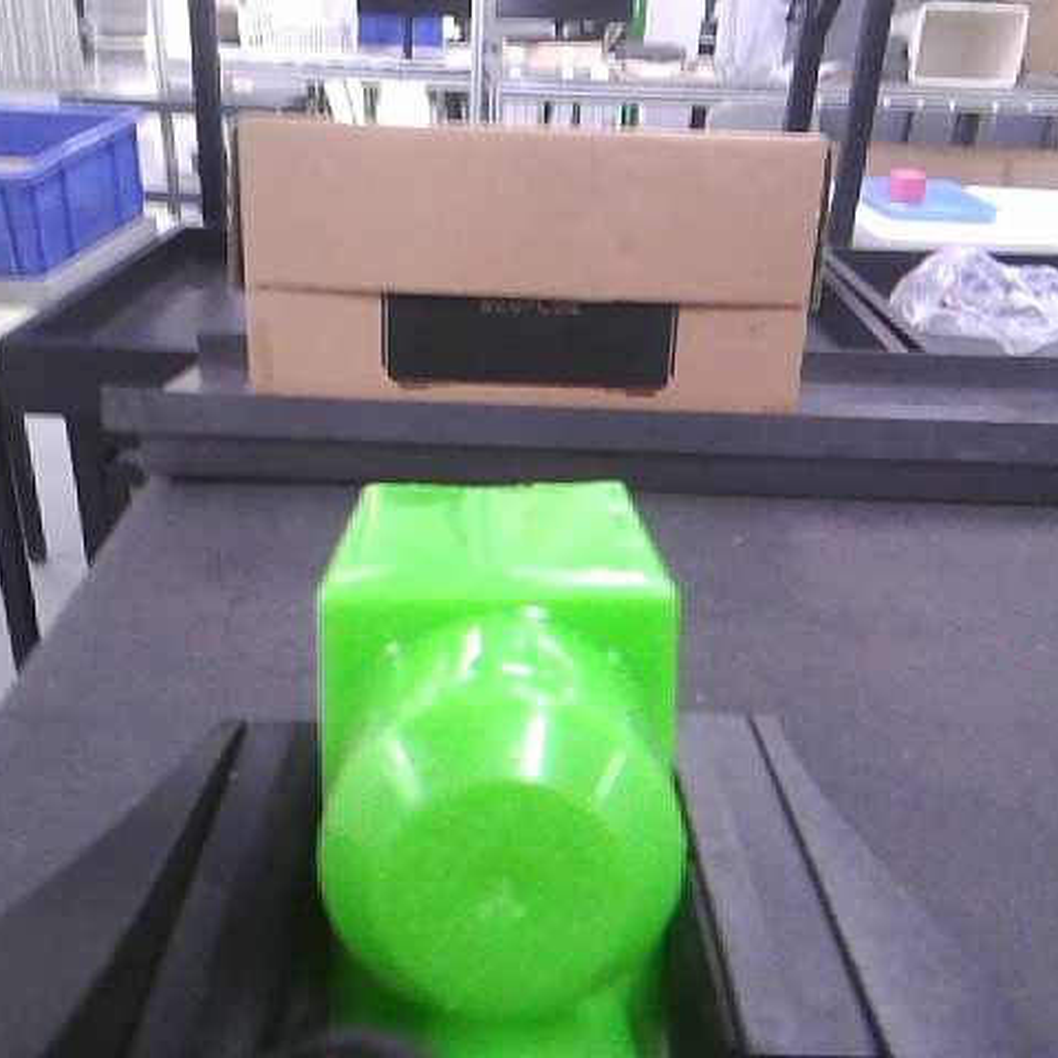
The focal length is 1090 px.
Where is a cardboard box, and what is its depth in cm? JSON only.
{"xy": [530, 265], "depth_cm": 86.4}
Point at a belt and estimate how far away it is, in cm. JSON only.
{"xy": [966, 664], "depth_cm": 71.9}
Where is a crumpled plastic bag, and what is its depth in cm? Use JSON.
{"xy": [988, 298], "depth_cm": 160.1}
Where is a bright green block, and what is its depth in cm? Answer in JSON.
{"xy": [499, 620], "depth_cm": 9.5}
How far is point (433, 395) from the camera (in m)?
0.904
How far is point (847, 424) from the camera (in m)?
0.891
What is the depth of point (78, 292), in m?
1.434
